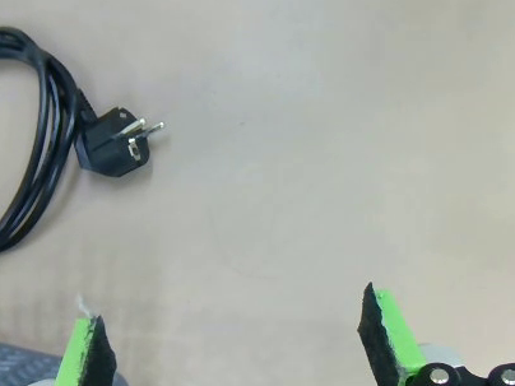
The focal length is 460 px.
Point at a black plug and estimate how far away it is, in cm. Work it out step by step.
Pixel: (112, 143)
Opposite edges: (80, 129), (149, 155)
Apparent span = √((149 − 80)² + (155 − 129)²) = 74 px
Real span ≈ 4.4 cm
Distance = focal length × real span / apparent span = 460 × 4.4 / 74 = 27.4 cm
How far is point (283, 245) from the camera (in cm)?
27.9
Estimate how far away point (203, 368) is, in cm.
28.4
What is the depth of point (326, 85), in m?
0.276
